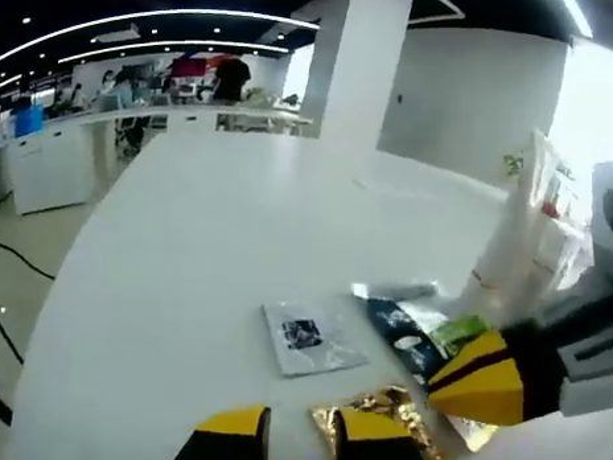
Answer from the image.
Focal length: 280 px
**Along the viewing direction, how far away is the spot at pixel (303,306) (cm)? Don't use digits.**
twenty centimetres

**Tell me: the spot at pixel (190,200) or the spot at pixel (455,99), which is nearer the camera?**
the spot at pixel (190,200)

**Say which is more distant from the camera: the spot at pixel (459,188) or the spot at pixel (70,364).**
the spot at pixel (459,188)

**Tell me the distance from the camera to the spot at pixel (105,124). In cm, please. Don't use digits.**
two hundred nineteen centimetres

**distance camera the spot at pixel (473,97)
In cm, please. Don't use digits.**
two hundred sixteen centimetres

